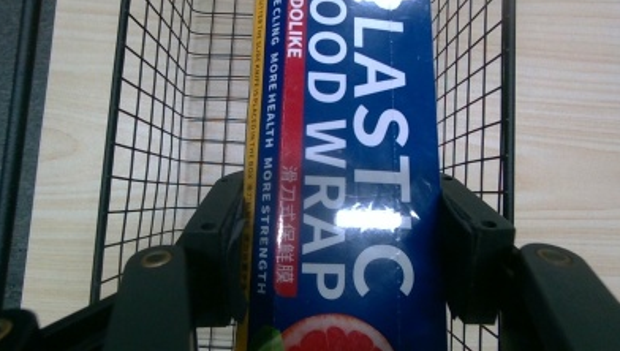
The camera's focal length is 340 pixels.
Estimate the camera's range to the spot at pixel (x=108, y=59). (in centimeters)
20.2 cm
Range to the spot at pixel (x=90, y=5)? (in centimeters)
20.3 cm
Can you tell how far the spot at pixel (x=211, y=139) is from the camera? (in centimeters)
20.2 cm
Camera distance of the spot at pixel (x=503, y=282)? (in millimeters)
74 mm
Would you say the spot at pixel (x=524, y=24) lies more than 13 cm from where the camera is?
Yes
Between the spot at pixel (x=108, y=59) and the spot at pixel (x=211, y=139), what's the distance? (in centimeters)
8.0 cm
